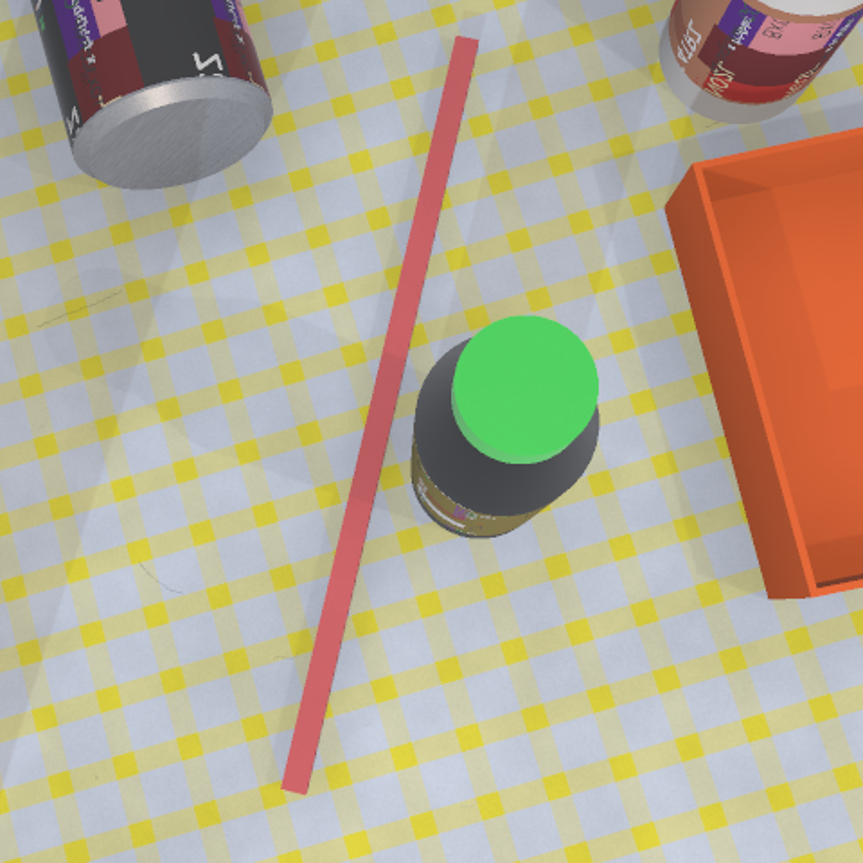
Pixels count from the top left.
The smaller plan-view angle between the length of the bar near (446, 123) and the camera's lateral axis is 78°.
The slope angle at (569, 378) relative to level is 0°.
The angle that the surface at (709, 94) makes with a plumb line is 1°.
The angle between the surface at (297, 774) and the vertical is 89°.
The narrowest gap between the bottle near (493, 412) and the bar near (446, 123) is 0.9 centimetres.
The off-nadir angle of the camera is 10°.
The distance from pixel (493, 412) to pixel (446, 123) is 18.2 centimetres.
